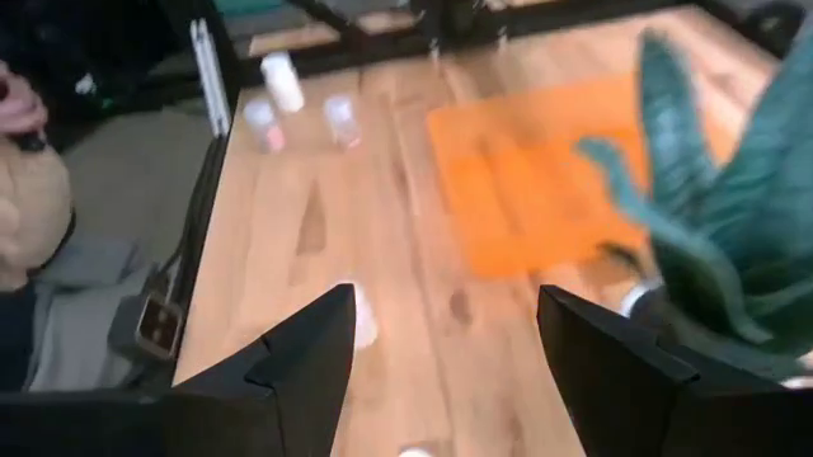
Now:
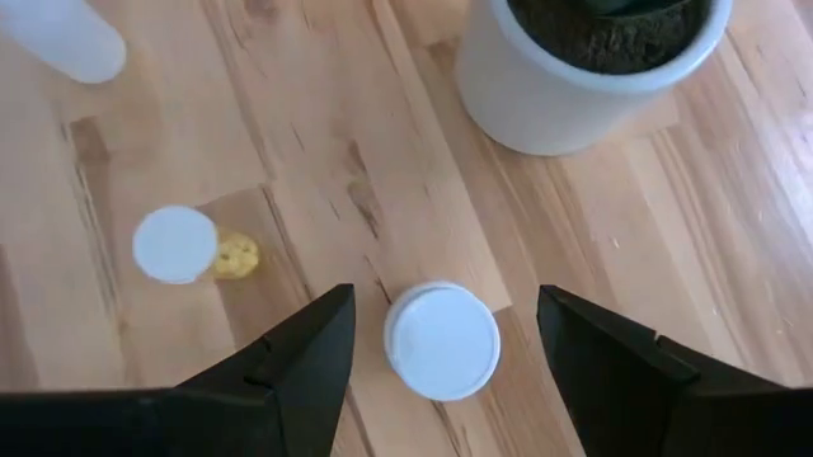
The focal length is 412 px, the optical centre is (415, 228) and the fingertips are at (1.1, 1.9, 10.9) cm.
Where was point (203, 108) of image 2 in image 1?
[416, 377]
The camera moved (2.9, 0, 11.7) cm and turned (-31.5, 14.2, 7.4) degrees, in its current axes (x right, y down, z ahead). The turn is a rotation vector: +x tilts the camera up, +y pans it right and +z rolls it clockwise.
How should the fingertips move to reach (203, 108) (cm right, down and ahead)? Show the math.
In image 1: (416, 377)
Lens distortion: small
Corrected for the turn = (416, 377) rotated by (31.5, -14.2, -7.4) degrees = (316, 149)
Disparity in x = 316 - 203 = 113 px
Pixels from centre = 316 - 415 = -99 px
Depth = (focal length * move right - pixels from centre * move ahead) / disparity = (412 * 2.9 - (-99) * 11.7) / 113 = (1194.8 - (-1158.3)) / 113 = 2353.1 / 113 = 20.8 cm
Right of the camera: about -10.8 cm
Down from the camera: about -6.2 cm
From the fingertips = (right, down, depth) - fingertips = (-10.8, -6.2, 20.8) - (1.1, 1.9, 10.9) = (-11.9, -8.1, 9.9) cm
Between the fingers? no
